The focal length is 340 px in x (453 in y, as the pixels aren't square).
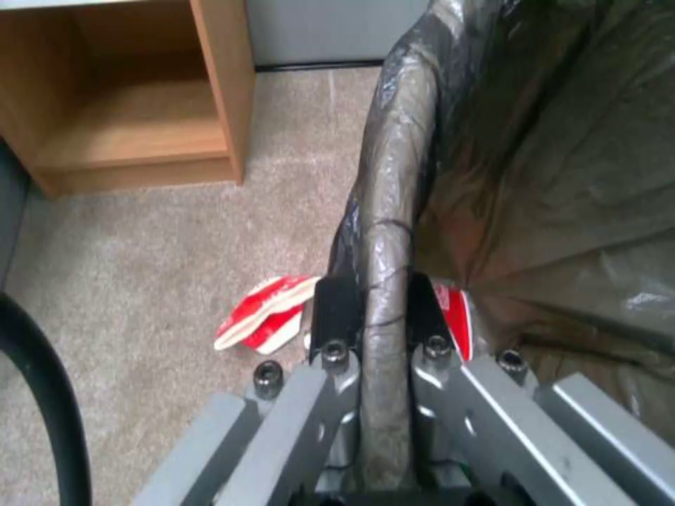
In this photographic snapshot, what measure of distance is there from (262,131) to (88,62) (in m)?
0.445

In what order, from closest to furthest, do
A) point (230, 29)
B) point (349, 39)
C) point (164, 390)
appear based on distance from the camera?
point (164, 390) < point (230, 29) < point (349, 39)

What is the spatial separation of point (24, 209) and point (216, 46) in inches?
18.89

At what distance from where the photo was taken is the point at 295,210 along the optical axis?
0.677 m

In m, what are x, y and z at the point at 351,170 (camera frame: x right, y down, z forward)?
(0.032, -0.136, 0.715)

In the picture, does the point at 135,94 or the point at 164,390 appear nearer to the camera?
the point at 164,390

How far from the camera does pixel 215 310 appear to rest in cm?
58.4

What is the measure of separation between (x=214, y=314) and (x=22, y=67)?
51.7cm

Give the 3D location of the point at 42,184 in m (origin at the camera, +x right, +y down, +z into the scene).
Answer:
(-0.587, -0.111, 0.680)

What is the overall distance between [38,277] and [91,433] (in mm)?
279

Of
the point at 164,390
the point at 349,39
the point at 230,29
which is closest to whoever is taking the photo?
the point at 164,390

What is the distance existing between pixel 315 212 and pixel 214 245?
195 millimetres

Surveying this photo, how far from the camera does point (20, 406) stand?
51.4 centimetres

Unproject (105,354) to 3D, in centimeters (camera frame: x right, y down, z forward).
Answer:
(-37.2, 11.7, 55.1)

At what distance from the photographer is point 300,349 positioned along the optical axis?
1.789 ft

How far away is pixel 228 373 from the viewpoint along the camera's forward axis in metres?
0.535

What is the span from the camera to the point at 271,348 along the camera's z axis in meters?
0.542

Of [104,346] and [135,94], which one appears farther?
[135,94]

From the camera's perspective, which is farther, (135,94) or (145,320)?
(135,94)

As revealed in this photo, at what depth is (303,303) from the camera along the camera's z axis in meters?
0.562

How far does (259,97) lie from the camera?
84.5 centimetres

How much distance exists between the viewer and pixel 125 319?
0.579 m

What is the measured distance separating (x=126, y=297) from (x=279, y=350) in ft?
0.944
